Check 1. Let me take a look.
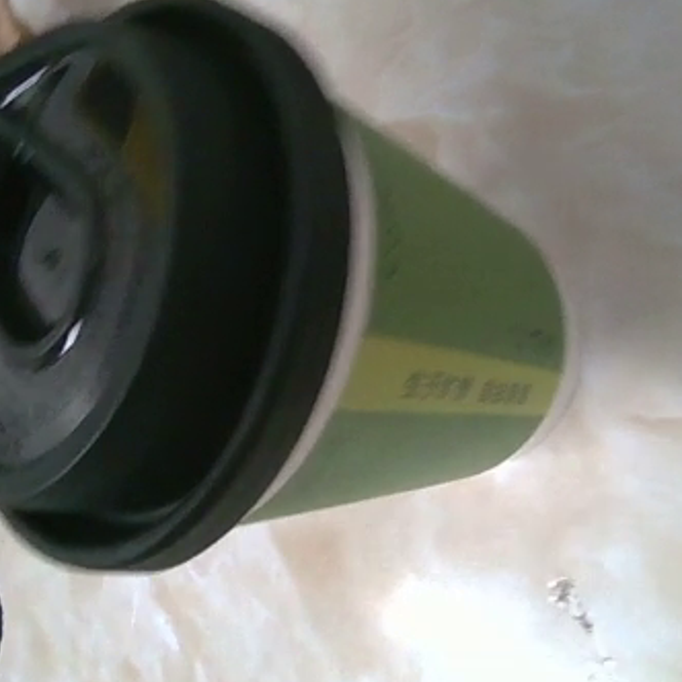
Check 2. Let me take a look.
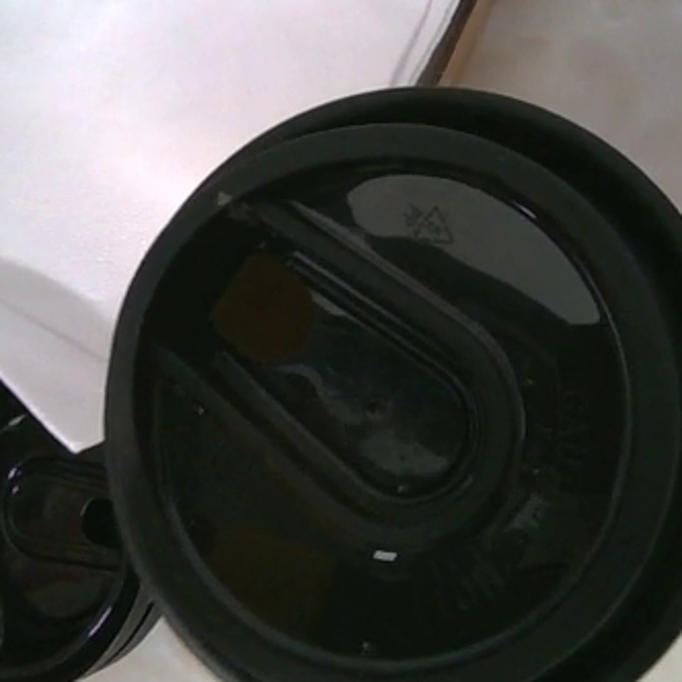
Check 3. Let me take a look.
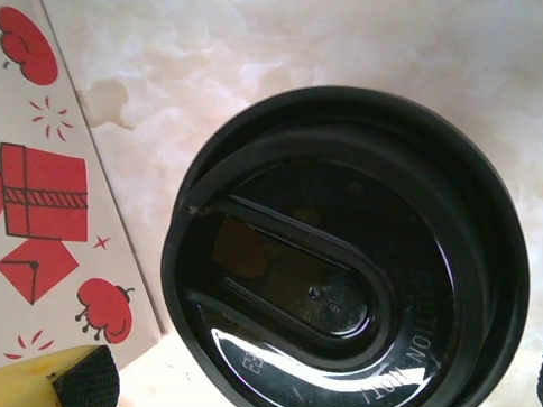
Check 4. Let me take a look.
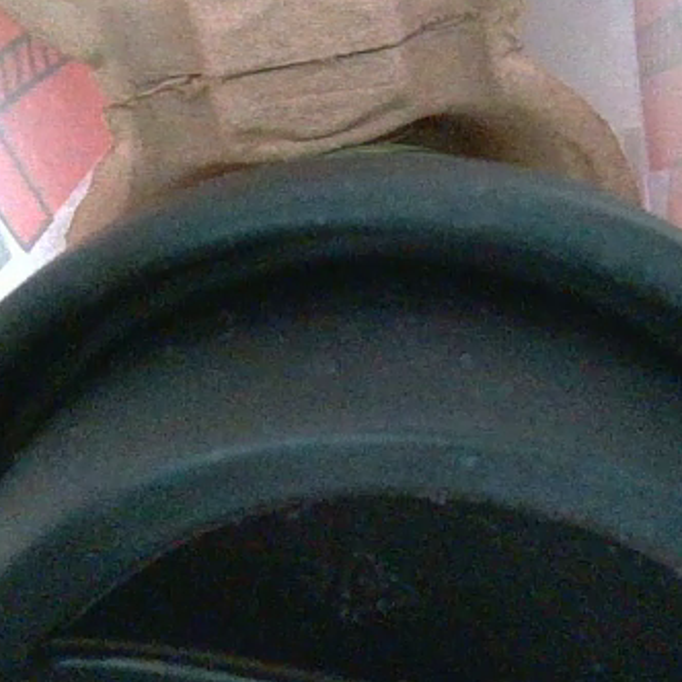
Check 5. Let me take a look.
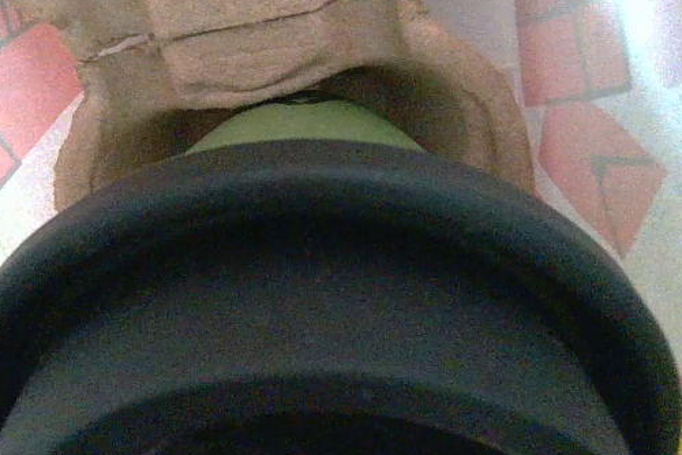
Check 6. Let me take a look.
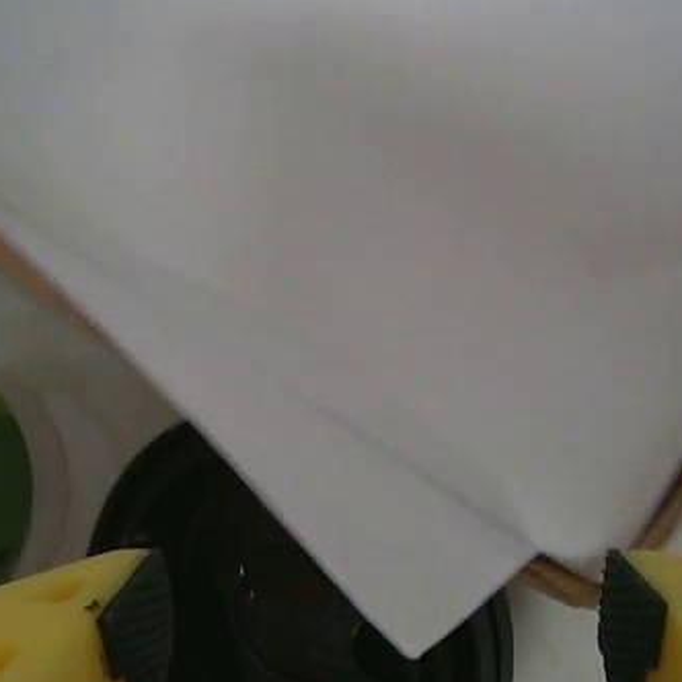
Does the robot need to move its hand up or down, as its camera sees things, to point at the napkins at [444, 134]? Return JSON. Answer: {"estimate": "up"}
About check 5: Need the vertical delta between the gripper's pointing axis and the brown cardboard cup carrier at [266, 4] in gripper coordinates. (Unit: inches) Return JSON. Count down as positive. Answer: {"down_in": -2.5}
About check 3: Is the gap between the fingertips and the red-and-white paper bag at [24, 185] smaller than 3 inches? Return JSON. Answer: {"estimate": false}
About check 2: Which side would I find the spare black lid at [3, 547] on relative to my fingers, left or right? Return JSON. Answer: {"estimate": "left"}
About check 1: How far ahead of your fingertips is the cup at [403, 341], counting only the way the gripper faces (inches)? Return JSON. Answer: {"estimate_in": 1.4}
